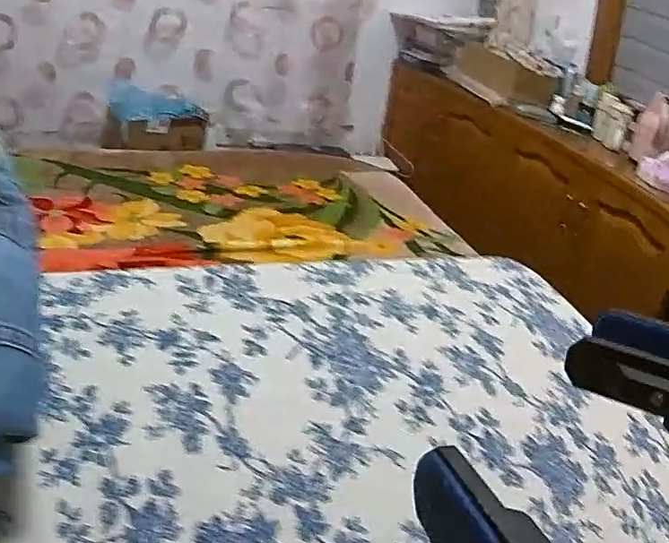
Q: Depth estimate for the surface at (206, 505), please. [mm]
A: 242 millimeters.
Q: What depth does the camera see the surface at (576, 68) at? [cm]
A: 182.9 centimeters.
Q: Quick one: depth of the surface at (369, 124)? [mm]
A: 2300 millimeters.
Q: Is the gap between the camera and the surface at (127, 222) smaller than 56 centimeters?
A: No.
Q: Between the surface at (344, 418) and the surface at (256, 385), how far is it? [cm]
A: 5.7 centimeters.
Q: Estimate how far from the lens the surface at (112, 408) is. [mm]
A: 279 millimeters.
